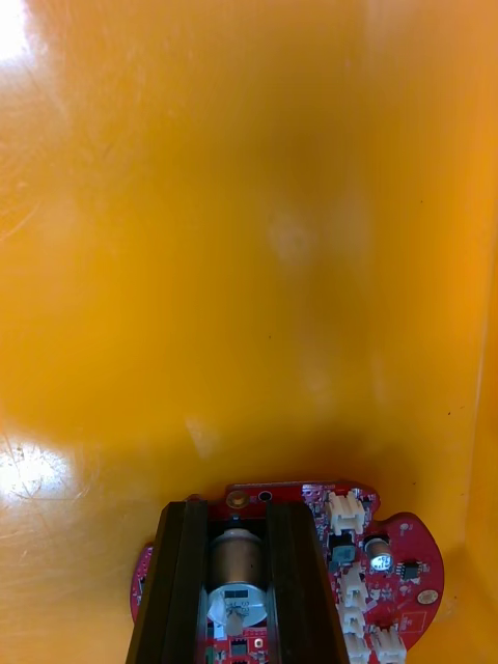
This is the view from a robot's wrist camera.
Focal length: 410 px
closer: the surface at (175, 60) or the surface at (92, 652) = The surface at (175, 60)
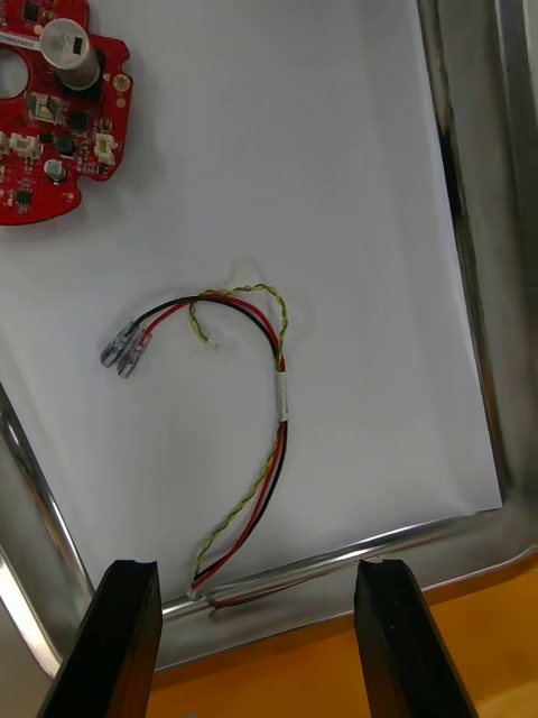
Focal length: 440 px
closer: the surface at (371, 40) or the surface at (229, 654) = The surface at (371, 40)
